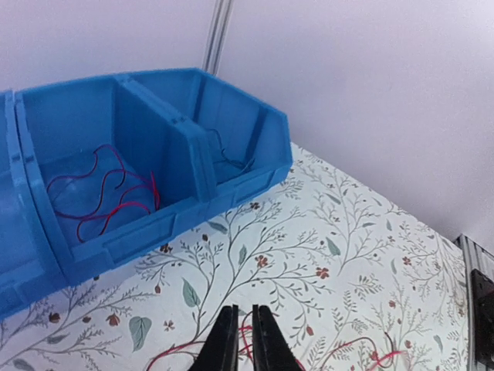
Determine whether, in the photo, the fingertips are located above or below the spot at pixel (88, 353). above
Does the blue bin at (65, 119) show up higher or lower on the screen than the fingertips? higher
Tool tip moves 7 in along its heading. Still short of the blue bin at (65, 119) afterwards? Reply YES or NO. YES
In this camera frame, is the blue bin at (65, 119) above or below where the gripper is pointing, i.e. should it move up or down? up
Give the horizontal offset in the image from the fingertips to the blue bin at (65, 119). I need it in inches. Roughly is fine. 10 in left
